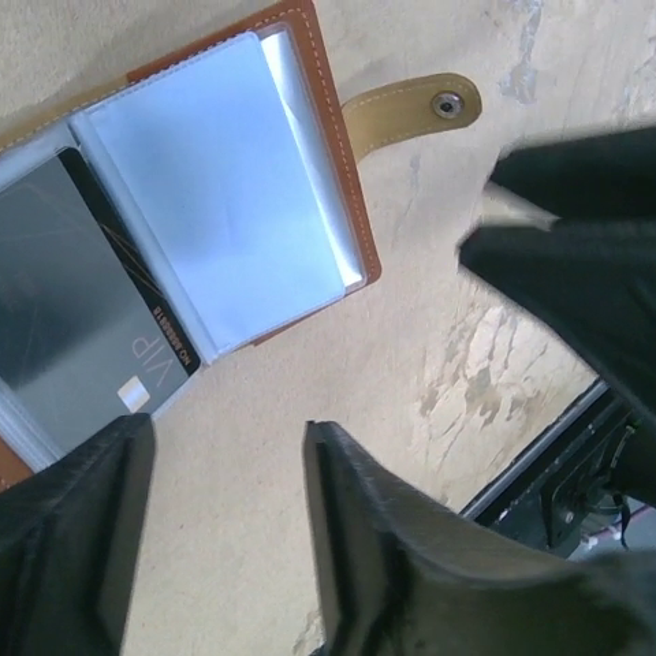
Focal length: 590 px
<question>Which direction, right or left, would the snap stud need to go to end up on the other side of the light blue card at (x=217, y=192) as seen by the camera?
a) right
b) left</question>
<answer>b)</answer>
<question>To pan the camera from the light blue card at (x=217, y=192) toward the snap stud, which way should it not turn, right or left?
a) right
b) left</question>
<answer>b)</answer>
